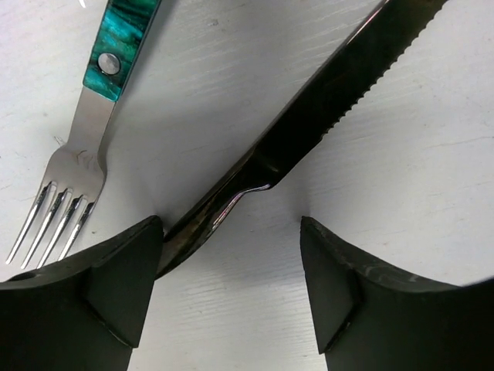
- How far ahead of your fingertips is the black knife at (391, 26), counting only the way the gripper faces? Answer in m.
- approximately 0.021 meters
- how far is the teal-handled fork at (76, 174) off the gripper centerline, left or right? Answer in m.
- left: 0.067 meters
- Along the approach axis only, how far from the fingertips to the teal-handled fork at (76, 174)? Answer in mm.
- approximately 6 millimeters
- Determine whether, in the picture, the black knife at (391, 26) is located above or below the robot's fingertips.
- above
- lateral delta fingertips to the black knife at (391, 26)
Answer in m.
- right: 0.054 meters
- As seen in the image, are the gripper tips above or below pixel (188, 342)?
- above
